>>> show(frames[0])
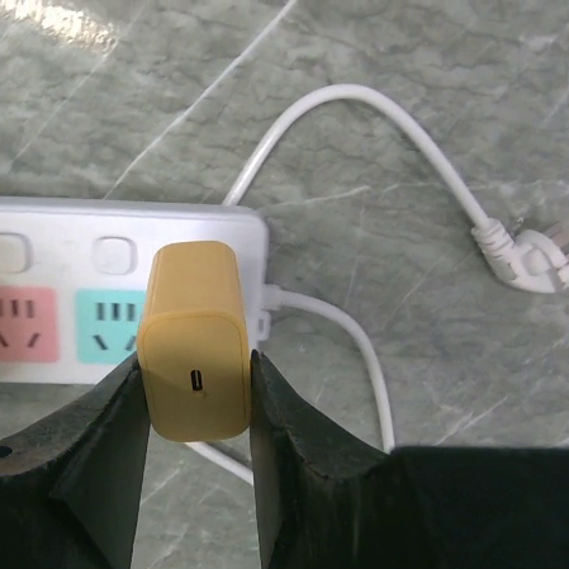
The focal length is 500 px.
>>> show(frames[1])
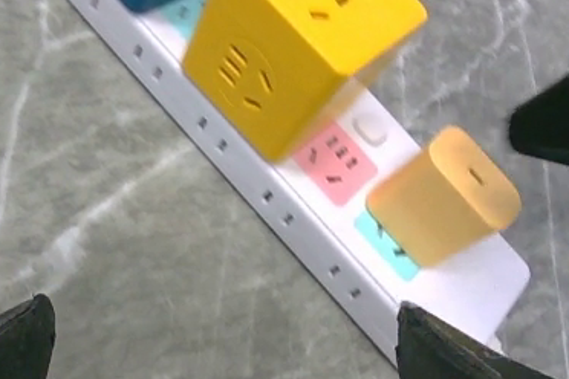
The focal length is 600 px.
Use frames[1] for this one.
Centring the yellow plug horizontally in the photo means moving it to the left.
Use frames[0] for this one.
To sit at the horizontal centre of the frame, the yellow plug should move right.
